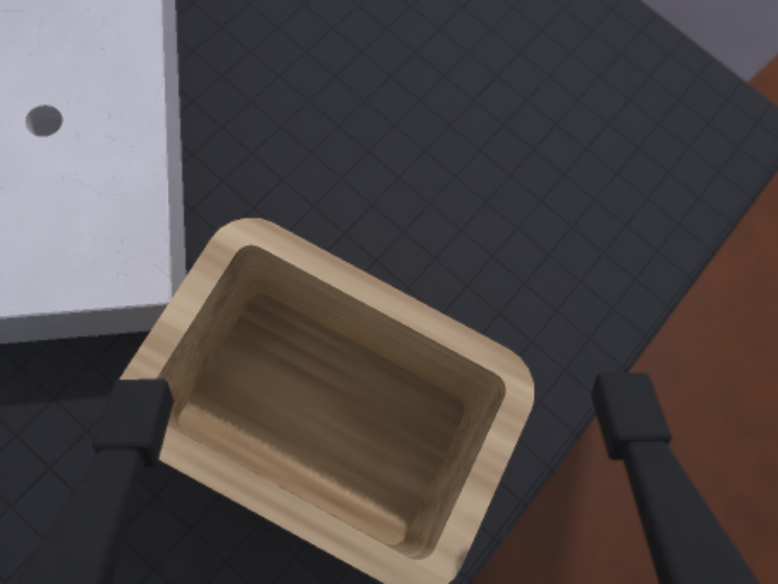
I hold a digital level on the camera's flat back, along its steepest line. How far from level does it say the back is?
17 degrees
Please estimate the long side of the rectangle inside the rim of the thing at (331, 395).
7.2 cm
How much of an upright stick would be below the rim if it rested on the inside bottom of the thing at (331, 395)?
4.6 cm
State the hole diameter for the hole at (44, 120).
1.0 cm
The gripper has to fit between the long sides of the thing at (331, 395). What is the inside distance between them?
4.6 cm
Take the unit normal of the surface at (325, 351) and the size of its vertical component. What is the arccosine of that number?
0 degrees
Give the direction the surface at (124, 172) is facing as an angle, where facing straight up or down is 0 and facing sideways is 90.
0 degrees
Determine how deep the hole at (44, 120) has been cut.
0.9 cm
